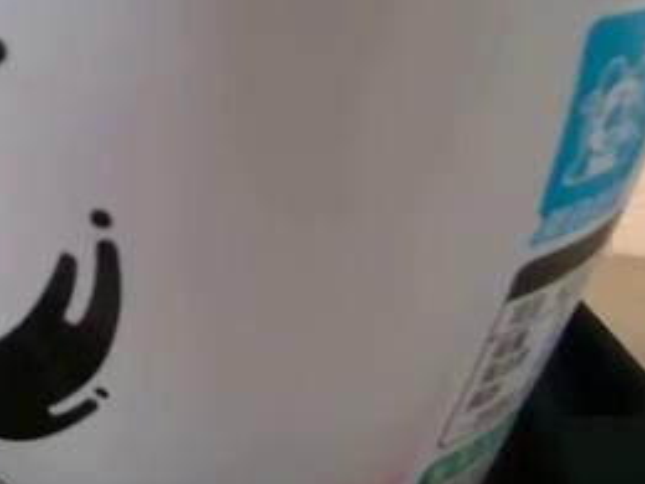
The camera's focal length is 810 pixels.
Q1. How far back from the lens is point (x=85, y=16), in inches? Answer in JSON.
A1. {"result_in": 2.0}

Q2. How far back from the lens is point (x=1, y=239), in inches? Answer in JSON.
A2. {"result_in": 2.3}

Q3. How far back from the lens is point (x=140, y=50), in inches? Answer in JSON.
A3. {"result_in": 2.0}

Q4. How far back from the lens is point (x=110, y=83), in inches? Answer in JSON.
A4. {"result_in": 2.0}

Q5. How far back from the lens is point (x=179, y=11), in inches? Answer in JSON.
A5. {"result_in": 2.0}

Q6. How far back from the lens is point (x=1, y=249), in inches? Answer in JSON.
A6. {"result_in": 2.3}

